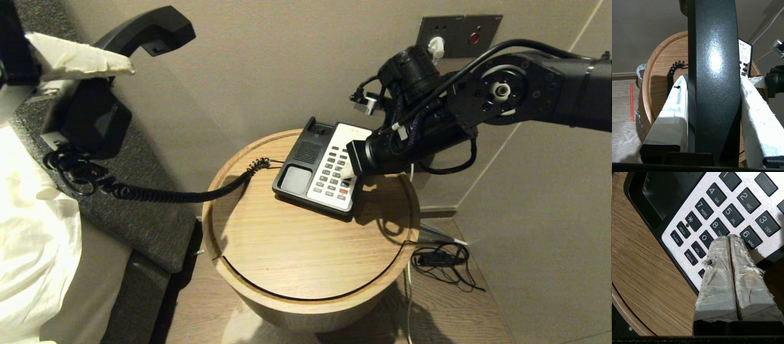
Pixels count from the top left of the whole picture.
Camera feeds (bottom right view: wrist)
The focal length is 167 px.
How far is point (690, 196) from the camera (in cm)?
12.7
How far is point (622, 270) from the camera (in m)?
0.244
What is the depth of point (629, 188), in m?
0.162
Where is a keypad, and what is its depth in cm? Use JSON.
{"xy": [744, 201], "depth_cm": 10.7}
